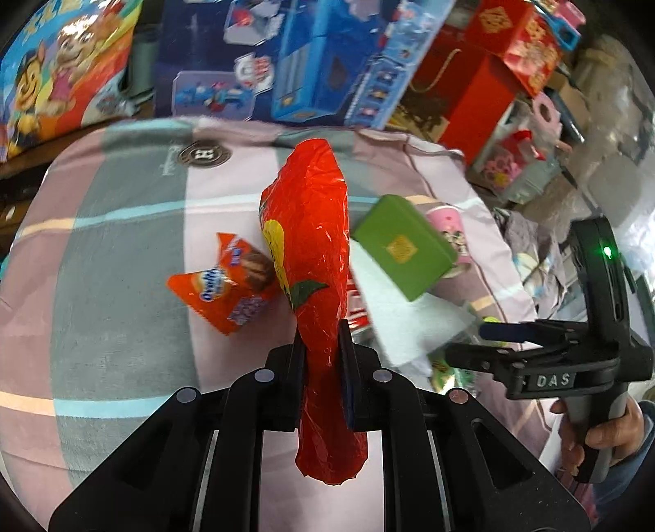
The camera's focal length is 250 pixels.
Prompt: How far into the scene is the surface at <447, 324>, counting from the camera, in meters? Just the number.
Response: 0.221

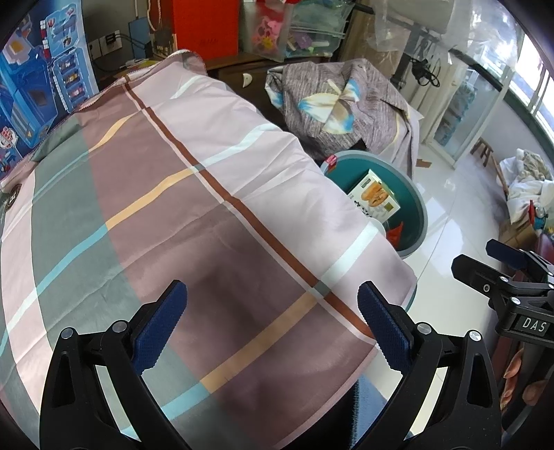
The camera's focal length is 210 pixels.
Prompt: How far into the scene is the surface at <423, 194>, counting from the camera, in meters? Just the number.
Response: 0.993

